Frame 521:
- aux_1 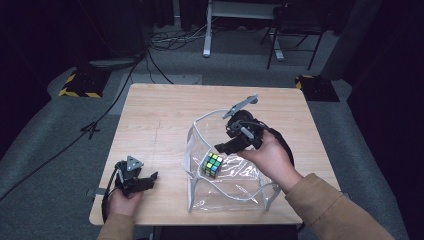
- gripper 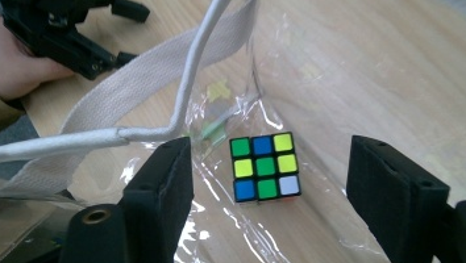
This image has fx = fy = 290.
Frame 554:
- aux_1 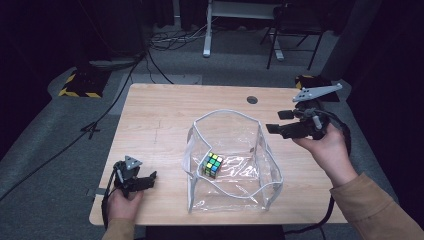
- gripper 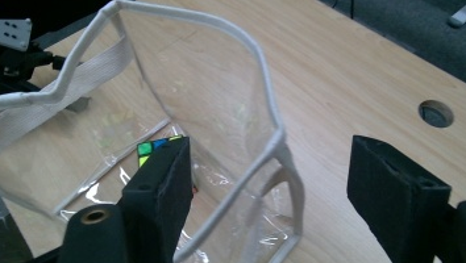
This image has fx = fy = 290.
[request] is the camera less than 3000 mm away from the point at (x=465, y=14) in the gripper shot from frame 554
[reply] Yep
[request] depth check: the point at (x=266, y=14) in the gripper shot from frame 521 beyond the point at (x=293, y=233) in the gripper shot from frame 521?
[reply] Yep
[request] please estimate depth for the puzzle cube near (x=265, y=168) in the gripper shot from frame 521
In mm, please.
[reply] 244 mm
